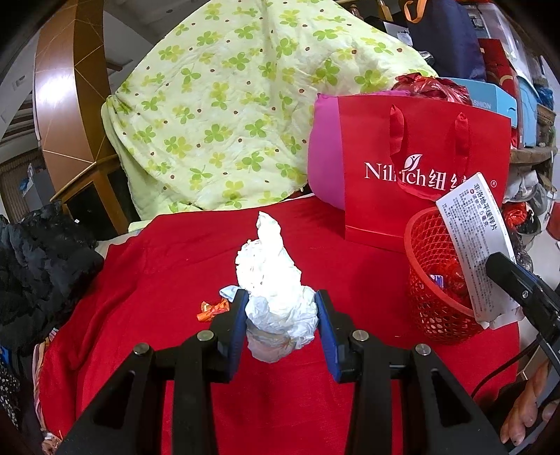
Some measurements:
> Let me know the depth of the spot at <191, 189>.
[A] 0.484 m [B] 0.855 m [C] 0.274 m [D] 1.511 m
B
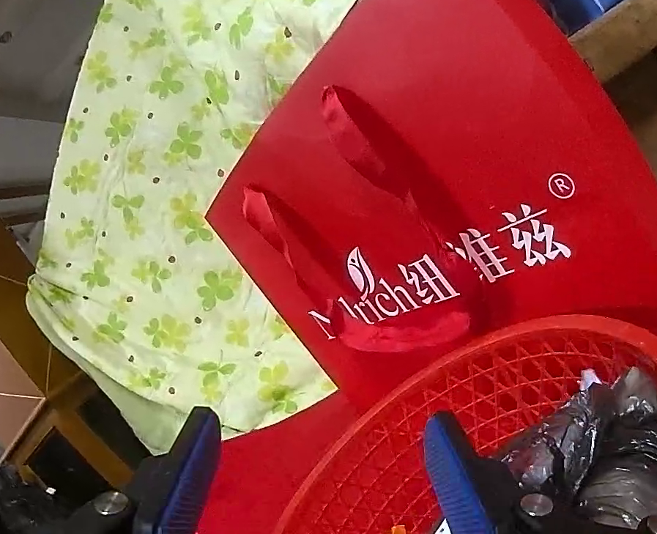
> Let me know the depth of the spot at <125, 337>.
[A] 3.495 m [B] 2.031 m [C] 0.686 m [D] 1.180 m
D
